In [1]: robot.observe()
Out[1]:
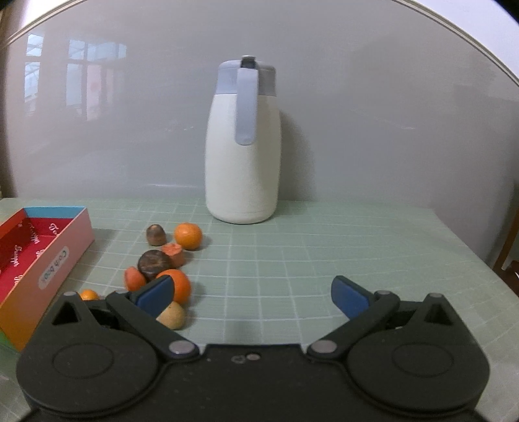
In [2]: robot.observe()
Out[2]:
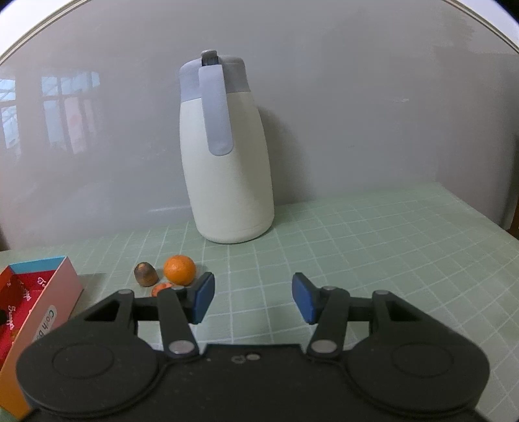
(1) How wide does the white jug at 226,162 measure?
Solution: 12.2 cm
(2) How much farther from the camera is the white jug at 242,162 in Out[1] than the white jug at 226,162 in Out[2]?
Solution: 5.7 cm
